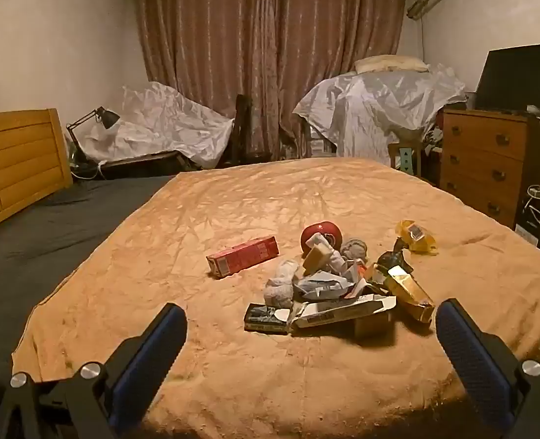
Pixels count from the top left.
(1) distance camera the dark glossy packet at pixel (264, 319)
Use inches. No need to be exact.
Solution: Around 16 inches.
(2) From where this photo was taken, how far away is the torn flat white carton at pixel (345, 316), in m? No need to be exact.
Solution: Around 0.36 meters.
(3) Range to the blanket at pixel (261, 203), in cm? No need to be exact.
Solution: Around 98 centimeters.
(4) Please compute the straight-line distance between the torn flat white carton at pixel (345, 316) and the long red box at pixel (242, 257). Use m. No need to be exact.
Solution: Around 0.26 meters.
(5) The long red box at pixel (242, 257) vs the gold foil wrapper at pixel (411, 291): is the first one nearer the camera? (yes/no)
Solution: No.
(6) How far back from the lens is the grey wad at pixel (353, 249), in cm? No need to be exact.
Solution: Around 53 centimeters.
